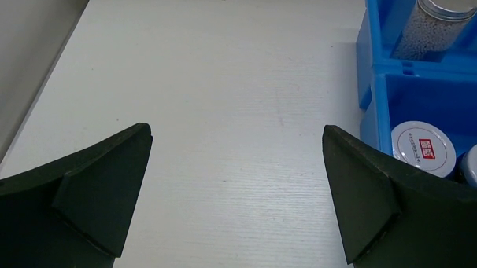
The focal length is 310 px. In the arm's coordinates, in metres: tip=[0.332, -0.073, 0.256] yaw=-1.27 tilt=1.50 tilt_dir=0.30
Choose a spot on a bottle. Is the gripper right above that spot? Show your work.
Bottle: at (420, 145)
Spot straight below the gripper: (245, 235)
Error right in the picture ≈ 0.170 m
Error up in the picture ≈ 0.060 m
Picture right, in the arm's axes = (cos(yaw), sin(yaw)) = (cos(-1.27), sin(-1.27)) = (0.296, -0.955)
Picture up, in the arm's axes = (-sin(yaw), cos(yaw)) = (0.955, 0.296)
Move = error right × picture right + error up × picture up = 0.170 × (0.296, -0.955) + 0.060 × (0.955, 0.296) = (0.108, -0.145) m
New position = tip + move = (0.332, -0.073) + (0.108, -0.145) = (0.440, -0.218) m
Distance to move = √(0.108² + (-0.145)²) = 0.181 m
Lined up (within 0.02 m)? 0.181 ≥ 0.02, so no
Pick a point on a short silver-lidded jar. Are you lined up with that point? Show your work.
Short silver-lidded jar: at (446, 3)
Spot straight below the gripper: (245, 235)
Error right in the picture ≈ 0.215 m
Error up in the picture ≈ 0.195 m
Picture right, in the arm's axes = (cos(yaw), sin(yaw)) = (cos(-1.27), sin(-1.27)) = (0.296, -0.955)
Picture up, in the arm's axes = (-sin(yaw), cos(yaw)) = (0.955, 0.296)
Move = error right × picture right + error up × picture up = 0.215 × (0.296, -0.955) + 0.195 × (0.955, 0.296) = (0.250, -0.148) m
New position = tip + move = (0.332, -0.073) + (0.250, -0.148) = (0.582, -0.221) m
Distance to move = √(0.250² + (-0.148)²) = 0.291 m
Lined up (within 0.02 m)? 0.291 ≥ 0.02, so no
